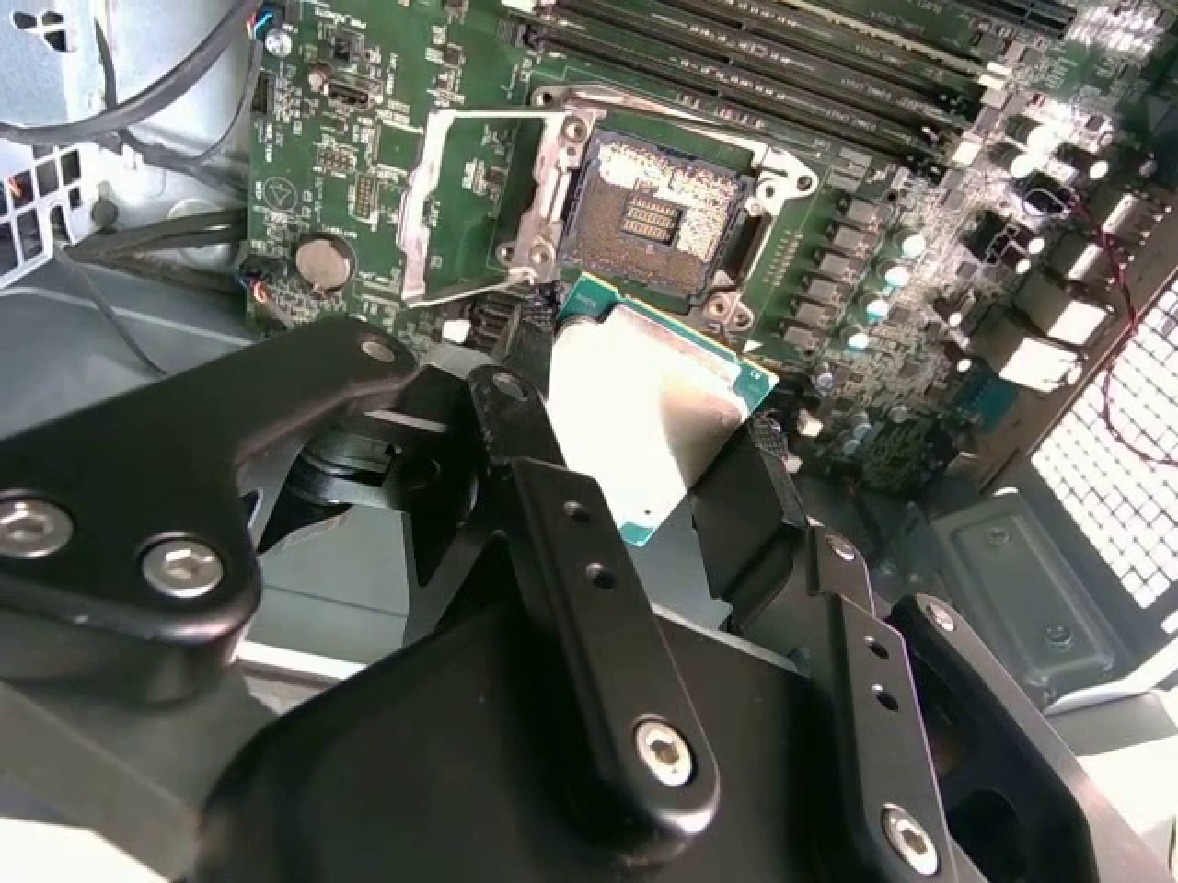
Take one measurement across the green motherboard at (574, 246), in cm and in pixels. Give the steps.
True span ≈ 31.9 cm
Edges: (251, 246), (1132, 246)
Span in the image = 1132 − 251 = 881 px
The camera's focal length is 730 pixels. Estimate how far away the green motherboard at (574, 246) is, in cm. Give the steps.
Distance = focal length × true span ÷ span in the image = 730 × 31.9 ÷ 881 = 26.4 cm
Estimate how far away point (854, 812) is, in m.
0.069
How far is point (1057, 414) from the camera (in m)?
0.268
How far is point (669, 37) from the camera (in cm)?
22.8
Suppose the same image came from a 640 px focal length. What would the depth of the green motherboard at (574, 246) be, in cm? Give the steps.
Distance = focal length × true span ÷ span in the image = 640 × 31.9 ÷ 881 = 23.2 cm
